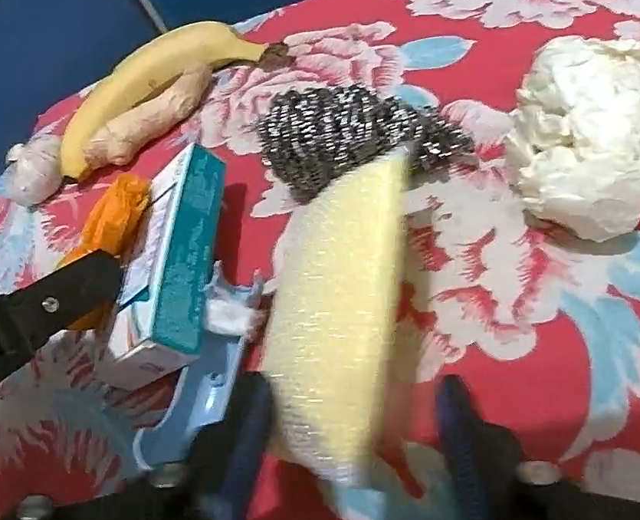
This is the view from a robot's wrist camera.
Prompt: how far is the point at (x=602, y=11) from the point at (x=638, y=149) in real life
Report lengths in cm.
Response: 15.3 cm

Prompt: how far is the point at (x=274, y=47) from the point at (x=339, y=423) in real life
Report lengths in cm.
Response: 21.9 cm

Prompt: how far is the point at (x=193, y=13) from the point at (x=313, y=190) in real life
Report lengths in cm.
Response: 40.4 cm

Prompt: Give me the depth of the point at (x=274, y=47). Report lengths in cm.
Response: 25.2 cm

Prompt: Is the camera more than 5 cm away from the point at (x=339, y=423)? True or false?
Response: true

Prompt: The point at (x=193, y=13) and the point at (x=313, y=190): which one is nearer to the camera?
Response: the point at (x=313, y=190)

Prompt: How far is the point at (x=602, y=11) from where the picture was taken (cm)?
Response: 19.5 cm

